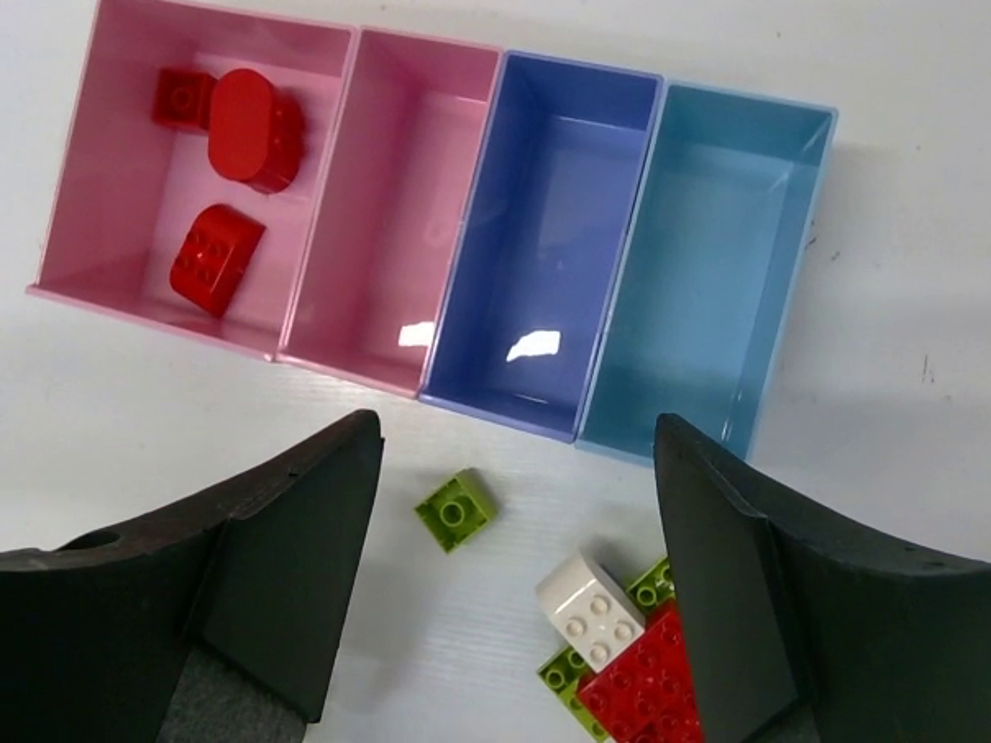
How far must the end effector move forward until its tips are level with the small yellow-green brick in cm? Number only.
7.8

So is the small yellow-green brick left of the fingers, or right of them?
left

